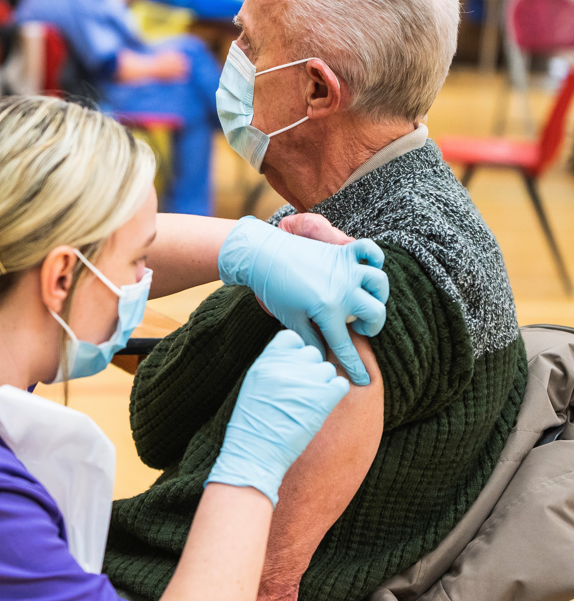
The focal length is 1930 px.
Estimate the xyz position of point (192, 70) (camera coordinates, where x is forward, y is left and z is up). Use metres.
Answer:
(9.07, 0.44, 1.08)

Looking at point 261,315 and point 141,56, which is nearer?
point 261,315

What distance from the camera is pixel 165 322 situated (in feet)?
10.5

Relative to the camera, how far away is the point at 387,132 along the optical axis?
2331 mm

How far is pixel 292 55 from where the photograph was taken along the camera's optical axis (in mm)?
2326

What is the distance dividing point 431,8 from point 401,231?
0.90 feet

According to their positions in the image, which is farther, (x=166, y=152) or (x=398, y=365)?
(x=166, y=152)

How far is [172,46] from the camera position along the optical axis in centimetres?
908

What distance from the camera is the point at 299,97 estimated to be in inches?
92.2

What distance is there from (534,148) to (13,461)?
22.2 feet

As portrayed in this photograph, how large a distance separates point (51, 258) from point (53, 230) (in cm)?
3

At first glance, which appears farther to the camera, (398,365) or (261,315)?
(261,315)

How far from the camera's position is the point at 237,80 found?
8.23ft

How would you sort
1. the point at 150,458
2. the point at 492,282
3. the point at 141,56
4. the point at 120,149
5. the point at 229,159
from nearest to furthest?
the point at 120,149, the point at 492,282, the point at 150,458, the point at 141,56, the point at 229,159

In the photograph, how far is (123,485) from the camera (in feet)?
13.7

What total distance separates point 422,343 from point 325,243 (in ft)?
0.47

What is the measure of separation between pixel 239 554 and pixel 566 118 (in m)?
6.58

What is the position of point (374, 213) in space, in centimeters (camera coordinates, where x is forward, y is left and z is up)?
(223, -10, 10)

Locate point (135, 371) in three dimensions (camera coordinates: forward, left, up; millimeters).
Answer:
(3141, 246, -116)

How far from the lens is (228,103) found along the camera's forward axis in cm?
255

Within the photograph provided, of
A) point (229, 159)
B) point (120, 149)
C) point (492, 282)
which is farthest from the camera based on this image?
point (229, 159)

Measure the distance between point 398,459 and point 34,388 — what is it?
53cm

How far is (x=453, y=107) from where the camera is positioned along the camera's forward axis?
55.8ft
